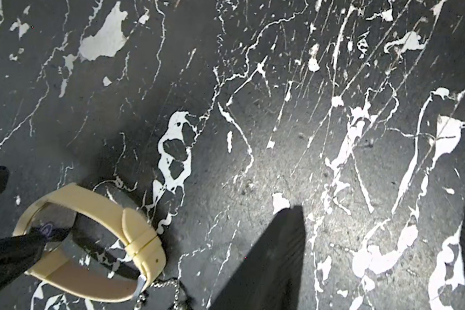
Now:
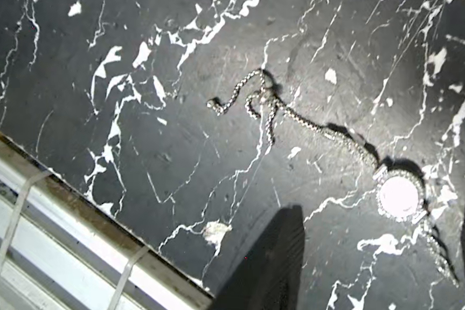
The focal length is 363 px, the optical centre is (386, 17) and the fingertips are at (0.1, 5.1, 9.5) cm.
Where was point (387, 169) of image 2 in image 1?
out of view
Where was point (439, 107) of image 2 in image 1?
out of view
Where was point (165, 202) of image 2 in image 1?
out of view
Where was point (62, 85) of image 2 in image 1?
[5, 307]
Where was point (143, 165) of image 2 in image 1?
out of view
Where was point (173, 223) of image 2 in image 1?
out of view
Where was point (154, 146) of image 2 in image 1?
out of view
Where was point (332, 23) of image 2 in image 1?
[233, 237]
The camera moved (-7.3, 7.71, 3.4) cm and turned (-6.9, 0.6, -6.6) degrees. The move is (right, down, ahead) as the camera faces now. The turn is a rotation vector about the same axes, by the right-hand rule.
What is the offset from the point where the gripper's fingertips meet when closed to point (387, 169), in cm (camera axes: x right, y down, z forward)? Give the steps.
Same point in image 1: out of view, so can't triangulate
Estimated depth ≈ 17.8 cm
Right of the camera ≈ 0.1 cm
Down from the camera ≈ 6.9 cm
Offset = (right, down, depth) - fingertips = (0.1, 6.9, 17.8) - (0.1, 5.1, 9.5) = (0.0, 1.8, 8.3) cm
If I closed now, would that point be between the fingertips? no
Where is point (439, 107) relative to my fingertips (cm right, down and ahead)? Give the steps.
Same point in image 1: out of view, so can't triangulate
Estimated depth ≈ 17.4 cm
Right of the camera ≈ 2.5 cm
Down from the camera ≈ 4.0 cm
Offset = (right, down, depth) - fingertips = (2.5, 4.0, 17.4) - (0.1, 5.1, 9.5) = (2.4, -1.1, 7.9) cm
If I closed now, would that point be between the fingertips? no
